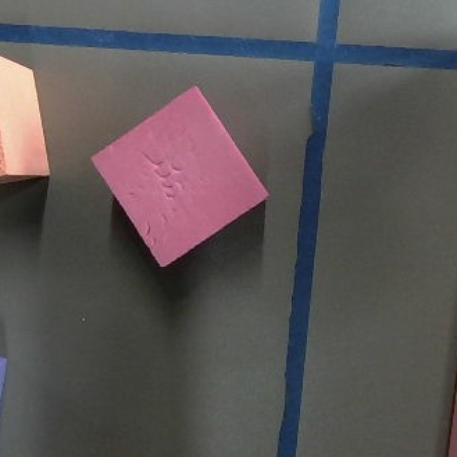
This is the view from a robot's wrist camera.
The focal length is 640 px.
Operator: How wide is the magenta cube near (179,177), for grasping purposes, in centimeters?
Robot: 5.9 centimeters.
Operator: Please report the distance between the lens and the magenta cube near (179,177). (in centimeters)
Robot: 29.5 centimeters.
